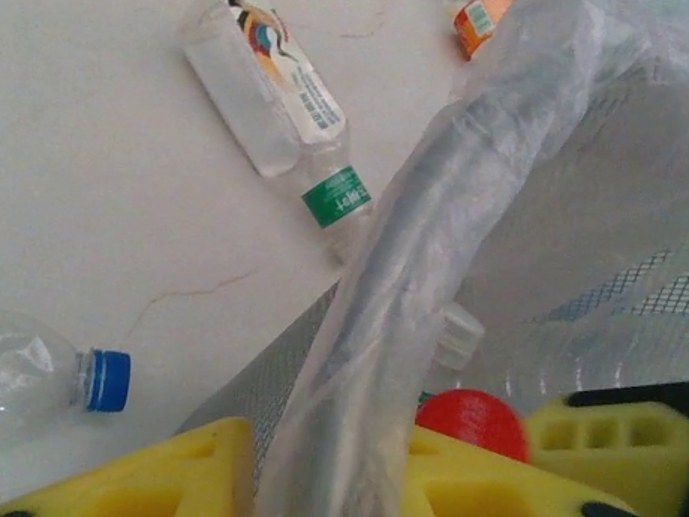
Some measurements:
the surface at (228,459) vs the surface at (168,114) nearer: the surface at (228,459)
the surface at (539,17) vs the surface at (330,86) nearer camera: the surface at (539,17)
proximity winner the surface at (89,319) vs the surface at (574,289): the surface at (574,289)
